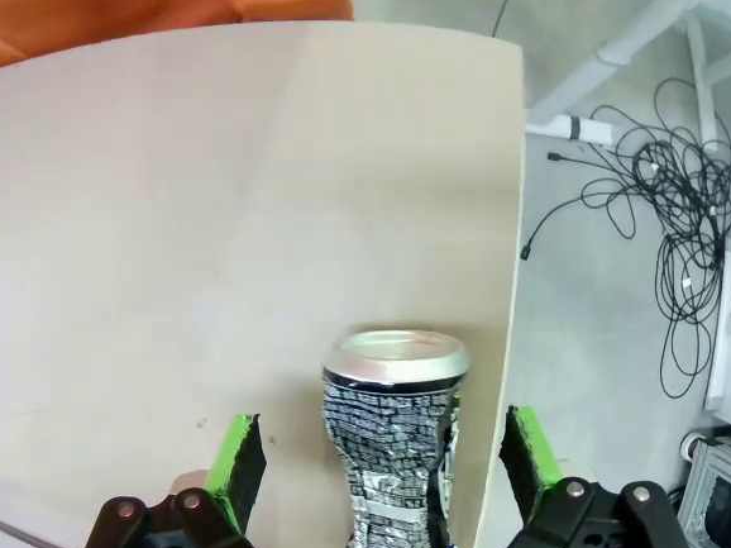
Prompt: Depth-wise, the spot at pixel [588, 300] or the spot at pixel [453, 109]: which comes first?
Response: The spot at pixel [453, 109].

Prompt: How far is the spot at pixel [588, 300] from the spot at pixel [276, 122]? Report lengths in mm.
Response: Approx. 1023 mm.

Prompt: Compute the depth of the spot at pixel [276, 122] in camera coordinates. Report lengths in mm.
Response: Approx. 185 mm.

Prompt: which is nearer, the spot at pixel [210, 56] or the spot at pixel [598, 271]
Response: The spot at pixel [210, 56].

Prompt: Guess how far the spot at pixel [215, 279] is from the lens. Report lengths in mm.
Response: Approx. 187 mm.

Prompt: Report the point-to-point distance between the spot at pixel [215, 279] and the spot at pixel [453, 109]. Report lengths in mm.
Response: Approx. 124 mm.

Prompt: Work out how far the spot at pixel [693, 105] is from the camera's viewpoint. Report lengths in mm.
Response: Approx. 1010 mm.

